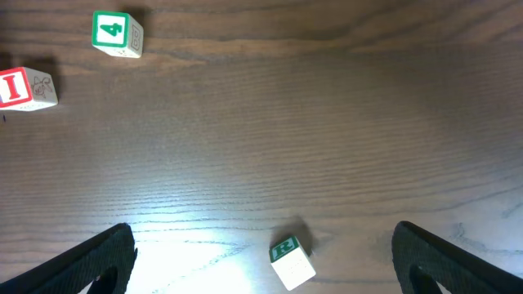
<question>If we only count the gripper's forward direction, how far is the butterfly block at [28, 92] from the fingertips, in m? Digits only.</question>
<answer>0.145</answer>
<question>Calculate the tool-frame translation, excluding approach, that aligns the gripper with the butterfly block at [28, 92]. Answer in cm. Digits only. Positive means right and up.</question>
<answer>[-19.4, 2.0]</answer>
